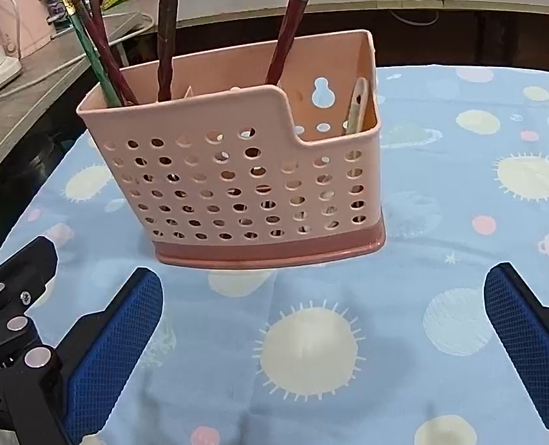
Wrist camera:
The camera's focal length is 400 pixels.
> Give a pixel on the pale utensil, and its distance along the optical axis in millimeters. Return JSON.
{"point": [356, 108], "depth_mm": 256}
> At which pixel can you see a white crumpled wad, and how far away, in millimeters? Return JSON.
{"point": null, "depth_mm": null}
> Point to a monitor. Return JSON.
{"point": null}
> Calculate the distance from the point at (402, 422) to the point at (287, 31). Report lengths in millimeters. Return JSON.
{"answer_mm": 238}
